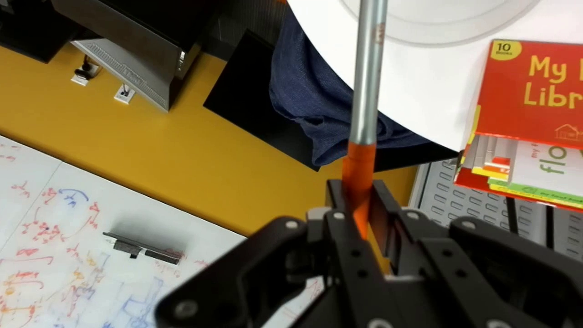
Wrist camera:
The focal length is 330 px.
In the real scene, the spot at x=69, y=192 and the spot at x=224, y=120 are separated by 28.7 in, point to point.
The spot at x=491, y=18 lies at roughly 10.5 in from the camera.
Between the spot at x=224, y=120 and the spot at x=471, y=171, the nearer to the camera turns out to be the spot at x=471, y=171.
The spot at x=487, y=263 lies at roughly 4.4 in from the camera.
From the look of it, the spot at x=69, y=192 is 55.8 in from the camera.
The camera is separated from the spot at x=357, y=152 by 6.0 in.
